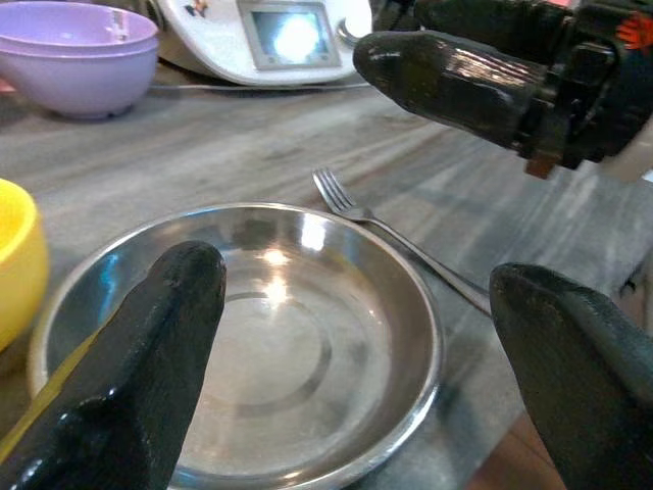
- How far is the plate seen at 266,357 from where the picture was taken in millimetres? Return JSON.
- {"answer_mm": 194}
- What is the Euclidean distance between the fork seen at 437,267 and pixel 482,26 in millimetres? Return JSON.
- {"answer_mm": 135}
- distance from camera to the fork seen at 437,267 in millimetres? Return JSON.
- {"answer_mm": 263}
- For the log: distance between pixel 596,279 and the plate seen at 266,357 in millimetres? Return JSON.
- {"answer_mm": 228}
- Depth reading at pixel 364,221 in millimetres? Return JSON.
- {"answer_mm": 298}
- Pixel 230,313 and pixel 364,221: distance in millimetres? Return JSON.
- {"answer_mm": 127}
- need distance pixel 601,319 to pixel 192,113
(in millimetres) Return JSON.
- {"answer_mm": 429}
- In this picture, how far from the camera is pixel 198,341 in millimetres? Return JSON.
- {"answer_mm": 84}
